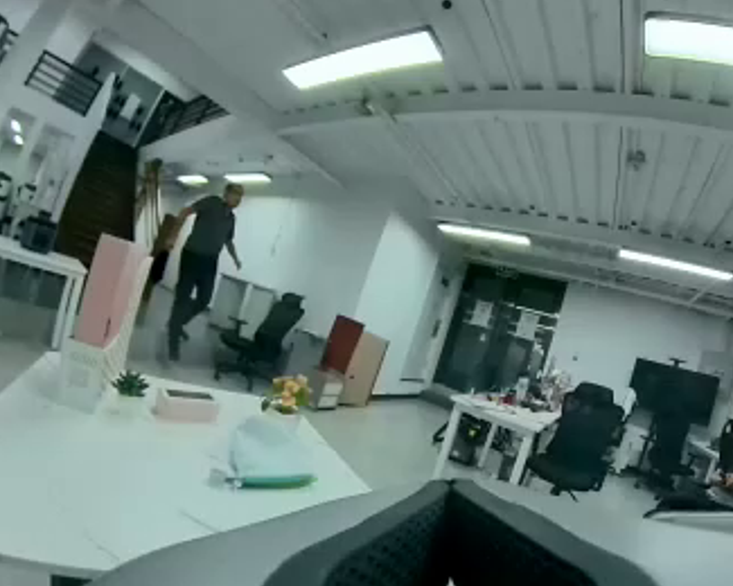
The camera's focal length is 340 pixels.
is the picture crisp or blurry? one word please blurry
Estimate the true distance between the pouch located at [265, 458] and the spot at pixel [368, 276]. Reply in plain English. Roughly 3.54 m in a straight line.
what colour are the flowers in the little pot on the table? the flowers are a mix of orange and yellow.
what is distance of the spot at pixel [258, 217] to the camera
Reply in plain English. The depth is 5.29 m.
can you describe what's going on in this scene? it's a tilted view of an open office with white desks, black office chairs and long ceiling lights. a person in dark clothes is walking across the back near some stairs. the table up close has a small green plant, some flowers, a file holder and a pale bag-like item on it.
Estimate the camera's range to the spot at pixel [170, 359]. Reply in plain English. That's 3.42 m.
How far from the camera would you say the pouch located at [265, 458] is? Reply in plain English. Its depth is about 0.60 m.
